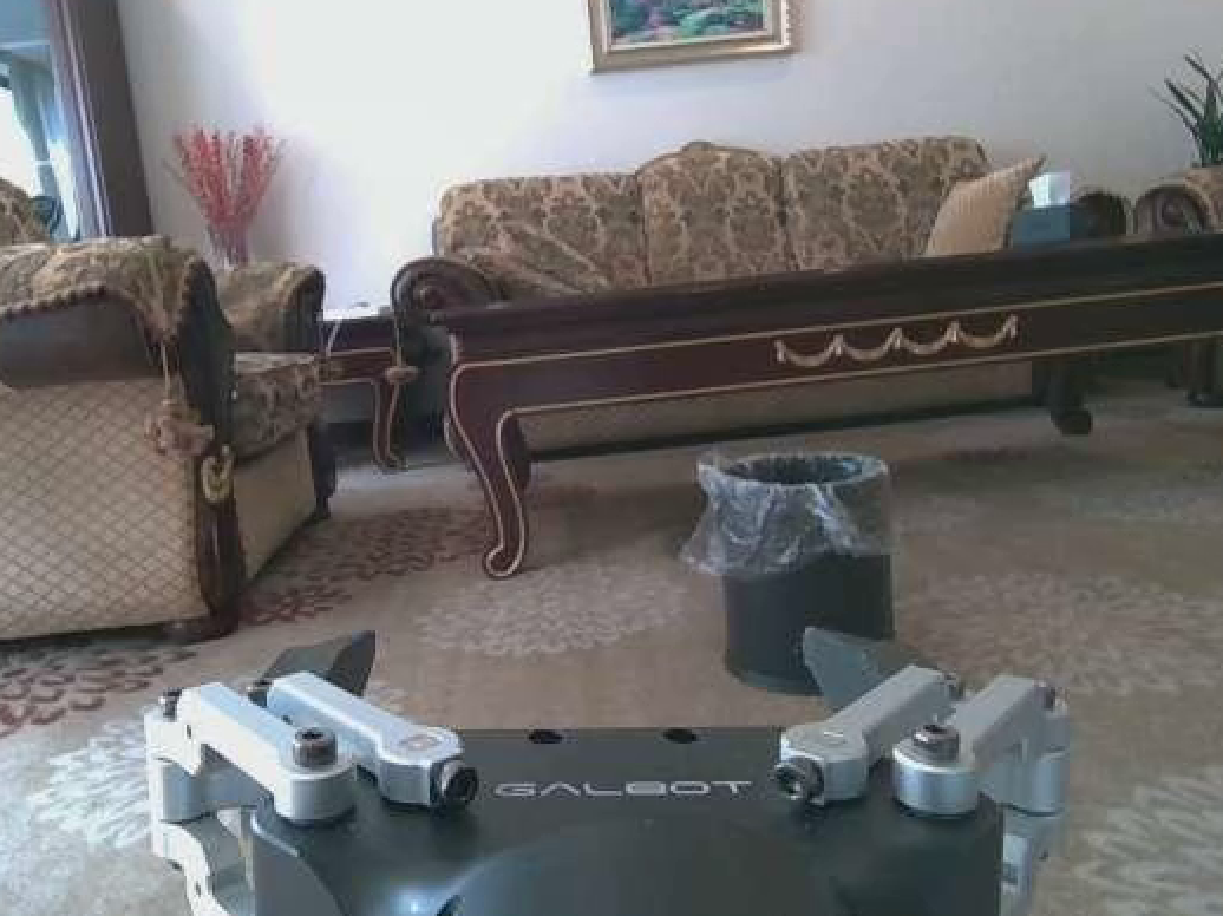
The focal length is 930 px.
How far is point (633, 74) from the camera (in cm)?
362.5
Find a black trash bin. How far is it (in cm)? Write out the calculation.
Pixel: (794, 530)
Endpoints: (718, 573), (891, 573)
Size in pixels = 891 - 718 = 173 px
Real size: about 20.8 cm
Depth = focal length * real size / size in pixels = 930 * 20.8 / 173 = 111.8 cm
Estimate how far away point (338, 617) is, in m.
1.62
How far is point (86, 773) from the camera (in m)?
1.13
